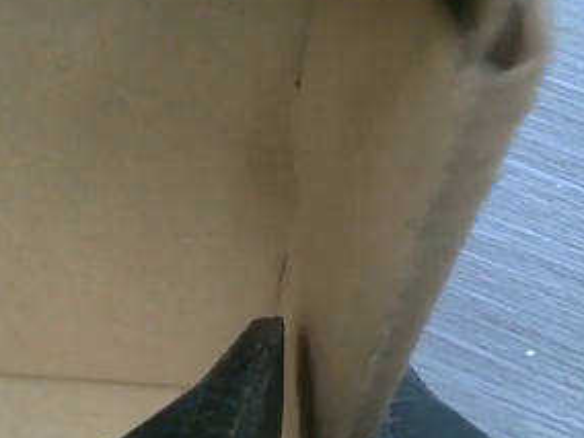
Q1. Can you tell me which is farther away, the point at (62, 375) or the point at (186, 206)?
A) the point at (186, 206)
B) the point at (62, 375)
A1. B)

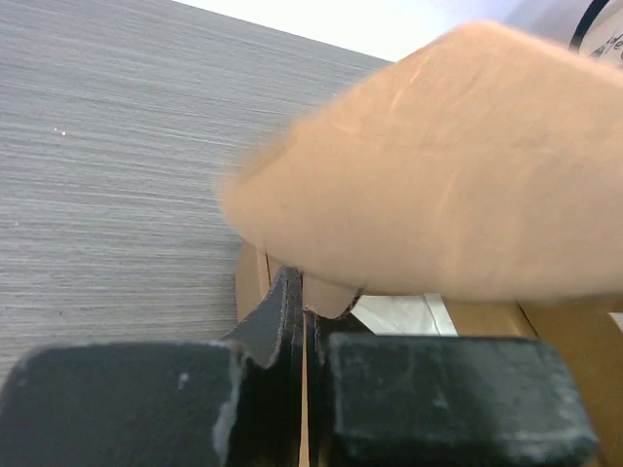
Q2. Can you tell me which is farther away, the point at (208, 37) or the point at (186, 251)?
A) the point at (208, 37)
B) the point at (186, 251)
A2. A)

